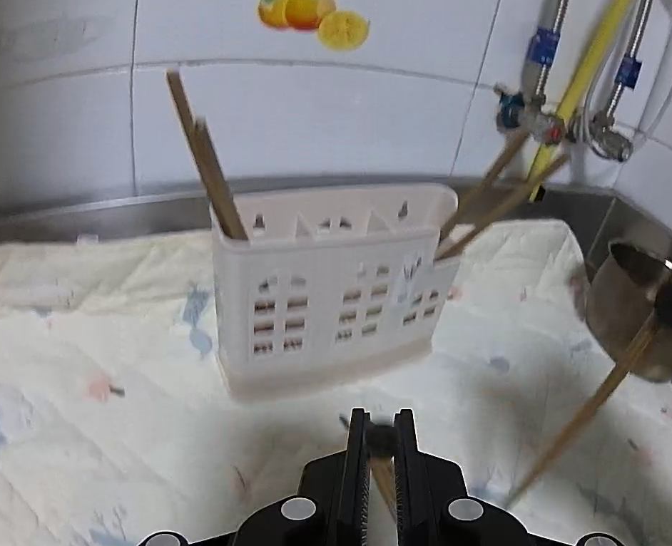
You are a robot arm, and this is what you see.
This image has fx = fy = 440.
Between the cream utensil holder at column 333, row 301 and point column 472, row 219, which is further from where the shot was taken?
Answer:
point column 472, row 219
Need to know if point column 470, row 95 is further from the camera than the cream quilted mat at column 80, row 422.
Answer:
yep
In this picture, how far from the camera is point column 249, row 43 in millimetres? No need to be exact. Write numbers in words.
Answer:
three hundred twenty-five millimetres
How far is point column 69, row 283 from me, looking through this camera in millimetres? No need to be exact. Write numbers in words.
Answer:
three hundred twenty-eight millimetres
Is point column 558, row 237 at a shallower depth than point column 230, row 214?
Answer:
nope
